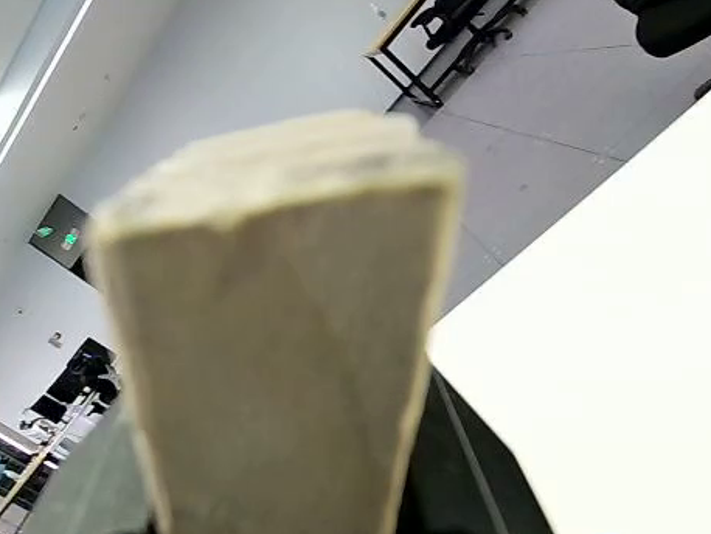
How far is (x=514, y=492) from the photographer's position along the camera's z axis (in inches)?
2.56

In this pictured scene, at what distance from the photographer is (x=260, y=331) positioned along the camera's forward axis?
49 mm

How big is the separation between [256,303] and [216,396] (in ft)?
0.04

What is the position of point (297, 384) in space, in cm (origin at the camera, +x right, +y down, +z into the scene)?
(-0.7, 1.3, 5.2)

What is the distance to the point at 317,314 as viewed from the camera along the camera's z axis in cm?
4.9

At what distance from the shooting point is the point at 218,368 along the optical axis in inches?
1.94

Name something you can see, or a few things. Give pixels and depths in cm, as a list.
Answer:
- leg (278, 371): 5.1 cm

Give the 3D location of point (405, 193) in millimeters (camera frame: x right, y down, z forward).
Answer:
(5, -7, 47)

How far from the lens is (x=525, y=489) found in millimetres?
66

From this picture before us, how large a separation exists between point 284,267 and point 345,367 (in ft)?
0.04

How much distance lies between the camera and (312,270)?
0.05 metres

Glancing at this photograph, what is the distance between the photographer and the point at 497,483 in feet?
0.21

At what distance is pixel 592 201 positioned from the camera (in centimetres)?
42.1
